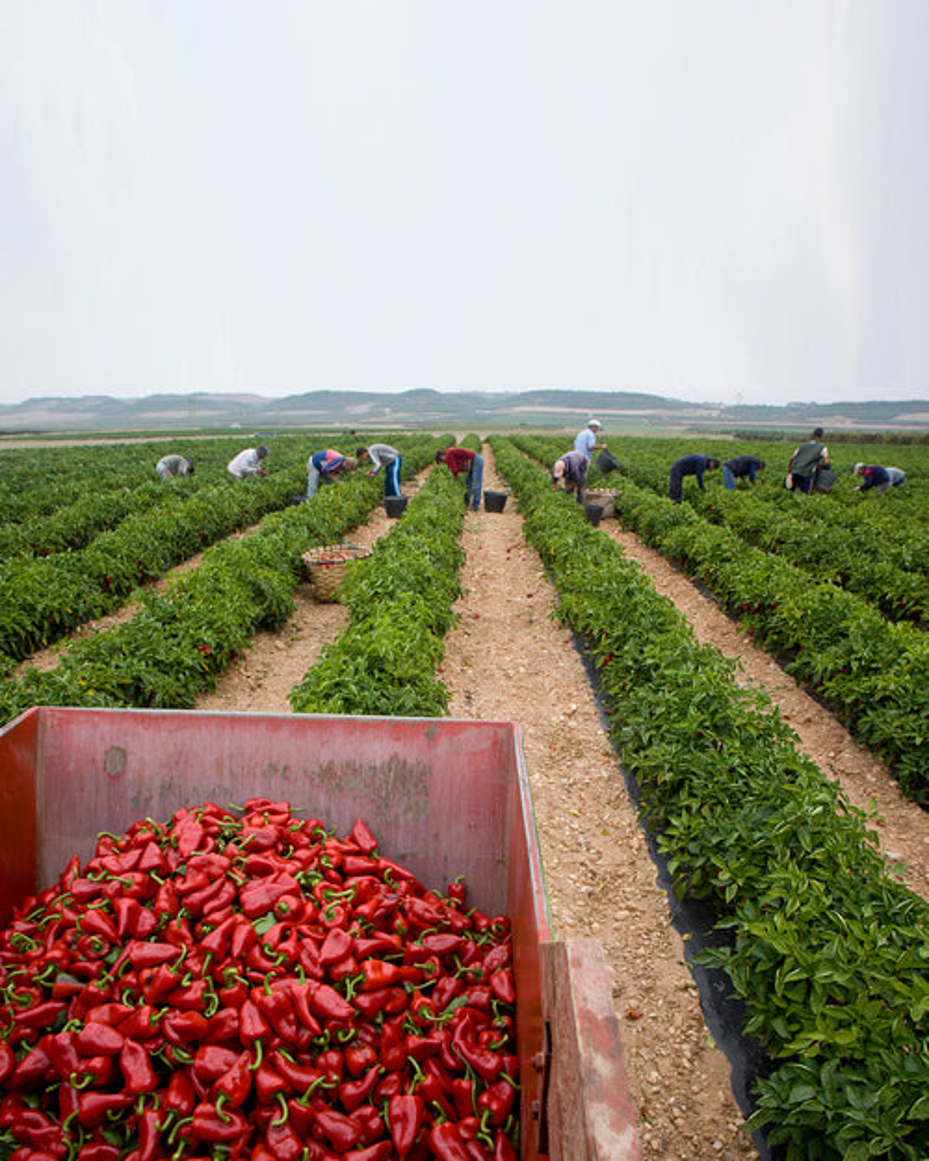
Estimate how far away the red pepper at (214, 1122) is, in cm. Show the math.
Opposite edges: (192, 1120), (252, 1130)
Physical span ≈ 18.3 cm
Span in pixels = √((252 - 192)² + (1130 - 1120)²) = 61 px
Focal length ≈ 630 px
Depth = focal length · physical span / span in pixels = 630 · 18.3 / 61 = 189.0 cm
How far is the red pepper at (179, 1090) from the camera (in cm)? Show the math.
Opposite edges: (179, 1069), (179, 1116)
Physical span ≈ 14.8 cm
Span in pixels = 1116 - 1069 = 47 px
Depth = focal length · physical span / span in pixels = 630 · 14.8 / 47 = 198.4 cm
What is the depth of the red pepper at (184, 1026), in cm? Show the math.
Opposite edges: (161, 1028), (208, 1028)
Physical span ≈ 15.2 cm
Span in pixels = 208 - 161 = 47 px
Depth = focal length · physical span / span in pixels = 630 · 15.2 / 47 = 203.7 cm
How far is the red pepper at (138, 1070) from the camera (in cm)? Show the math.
Opposite edges: (129, 1038), (141, 1094)
Physical span ≈ 17.9 cm
Span in pixels = √((141 - 129)² + (1094 - 1038)²) = 57 px
Depth = focal length · physical span / span in pixels = 630 · 17.9 / 57 = 197.8 cm
